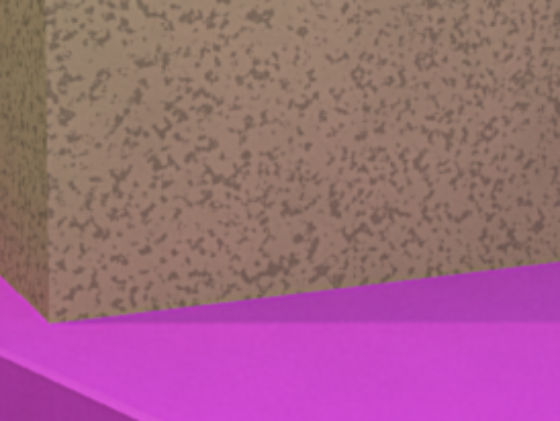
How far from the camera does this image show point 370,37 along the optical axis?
484 millimetres

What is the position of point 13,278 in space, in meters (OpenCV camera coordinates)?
(-0.117, 0.030, 0.496)

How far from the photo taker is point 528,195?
53.6 centimetres

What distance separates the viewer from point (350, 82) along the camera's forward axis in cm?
48.3

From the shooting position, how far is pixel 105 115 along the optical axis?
0.44 m

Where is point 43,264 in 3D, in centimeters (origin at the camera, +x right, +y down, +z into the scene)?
(-9.3, 2.1, 44.4)

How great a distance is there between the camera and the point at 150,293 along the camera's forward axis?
0.46 m

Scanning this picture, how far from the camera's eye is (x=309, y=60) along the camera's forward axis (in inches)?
18.59

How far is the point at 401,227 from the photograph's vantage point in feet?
1.66

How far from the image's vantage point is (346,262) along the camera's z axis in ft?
1.63

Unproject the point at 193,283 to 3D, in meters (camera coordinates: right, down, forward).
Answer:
(-0.036, 0.030, 0.466)

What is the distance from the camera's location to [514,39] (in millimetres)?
518
